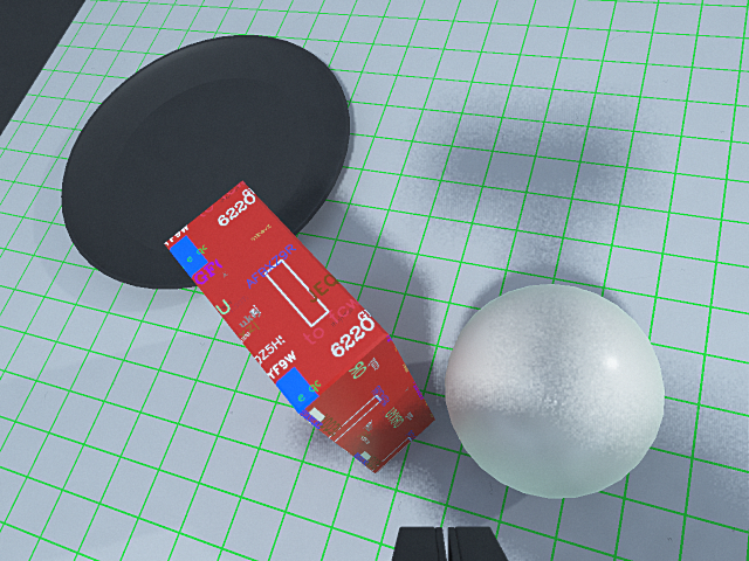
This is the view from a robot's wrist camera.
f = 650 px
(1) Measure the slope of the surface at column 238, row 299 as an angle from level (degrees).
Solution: Approximately 0 deg
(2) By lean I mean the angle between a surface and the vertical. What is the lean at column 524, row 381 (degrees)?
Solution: Approximately 68 deg
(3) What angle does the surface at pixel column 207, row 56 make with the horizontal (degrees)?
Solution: Approximately 23 deg
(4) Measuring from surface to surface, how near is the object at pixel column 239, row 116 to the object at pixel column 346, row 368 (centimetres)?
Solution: Approximately 3 centimetres
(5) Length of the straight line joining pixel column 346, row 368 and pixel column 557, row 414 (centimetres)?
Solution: Approximately 6 centimetres
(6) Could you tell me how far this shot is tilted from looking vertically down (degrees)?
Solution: Approximately 29 deg
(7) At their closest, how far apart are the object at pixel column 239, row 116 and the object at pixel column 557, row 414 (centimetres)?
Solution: Approximately 9 centimetres
